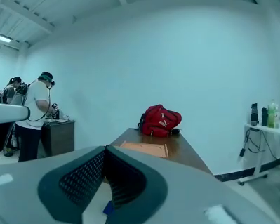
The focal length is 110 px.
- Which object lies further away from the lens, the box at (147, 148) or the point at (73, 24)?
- the point at (73, 24)
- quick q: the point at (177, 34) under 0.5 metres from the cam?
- no
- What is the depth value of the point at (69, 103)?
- 1.48 metres
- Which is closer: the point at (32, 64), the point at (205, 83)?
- the point at (205, 83)
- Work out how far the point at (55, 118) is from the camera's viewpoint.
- 1.45 metres
